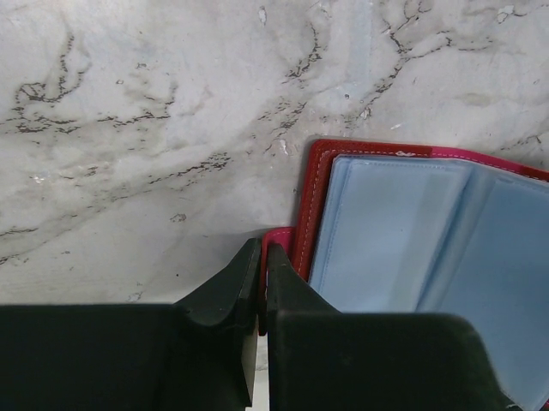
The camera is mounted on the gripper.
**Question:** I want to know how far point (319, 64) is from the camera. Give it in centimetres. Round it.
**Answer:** about 12 cm

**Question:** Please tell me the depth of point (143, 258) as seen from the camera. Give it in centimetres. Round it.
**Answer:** about 14 cm

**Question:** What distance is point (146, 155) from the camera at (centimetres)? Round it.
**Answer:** about 12 cm

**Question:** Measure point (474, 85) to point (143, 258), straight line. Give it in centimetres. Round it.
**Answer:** about 16 cm

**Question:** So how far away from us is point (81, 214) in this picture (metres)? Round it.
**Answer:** about 0.12 m

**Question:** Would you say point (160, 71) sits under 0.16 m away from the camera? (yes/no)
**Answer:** yes

